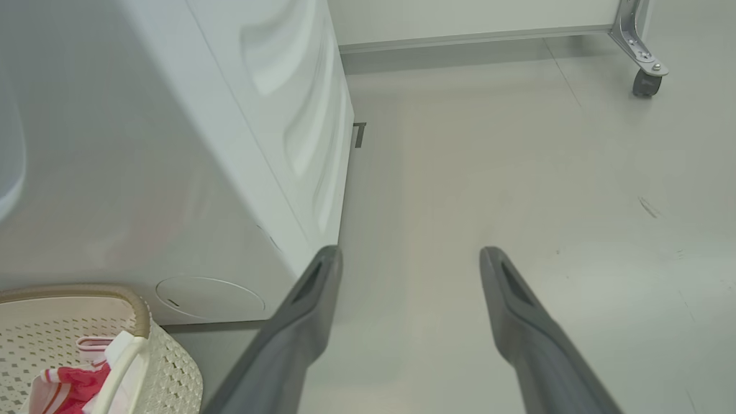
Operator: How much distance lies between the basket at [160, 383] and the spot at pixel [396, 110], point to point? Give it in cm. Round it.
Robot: Close to 62 cm.
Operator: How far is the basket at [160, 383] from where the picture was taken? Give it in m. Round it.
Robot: About 0.30 m.
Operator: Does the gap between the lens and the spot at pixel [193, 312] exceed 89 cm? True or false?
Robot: false
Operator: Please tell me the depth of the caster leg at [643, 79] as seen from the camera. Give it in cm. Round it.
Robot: About 62 cm.
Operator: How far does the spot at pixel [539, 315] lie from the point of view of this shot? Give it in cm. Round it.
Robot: Roughly 8 cm.
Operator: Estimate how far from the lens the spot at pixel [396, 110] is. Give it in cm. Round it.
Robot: Estimated at 75 cm.
